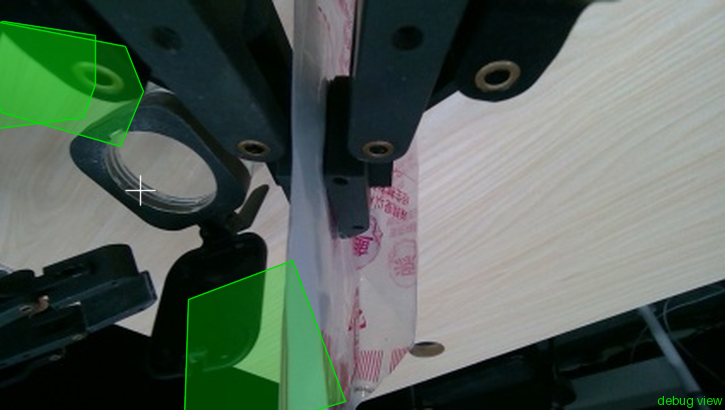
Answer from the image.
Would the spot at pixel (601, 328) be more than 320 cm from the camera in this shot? Nope.
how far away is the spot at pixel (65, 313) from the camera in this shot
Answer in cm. Approx. 20.2 cm.
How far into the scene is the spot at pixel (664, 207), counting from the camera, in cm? Approx. 32.1 cm.
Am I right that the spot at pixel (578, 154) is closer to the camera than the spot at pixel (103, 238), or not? Yep.
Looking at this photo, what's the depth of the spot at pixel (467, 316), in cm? Approx. 45.3 cm.
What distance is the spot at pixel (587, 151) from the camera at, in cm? Approx. 28.2 cm.
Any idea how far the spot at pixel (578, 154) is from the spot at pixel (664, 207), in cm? Approx. 11.1 cm.
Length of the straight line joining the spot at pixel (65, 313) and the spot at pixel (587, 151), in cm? Approx. 35.9 cm.
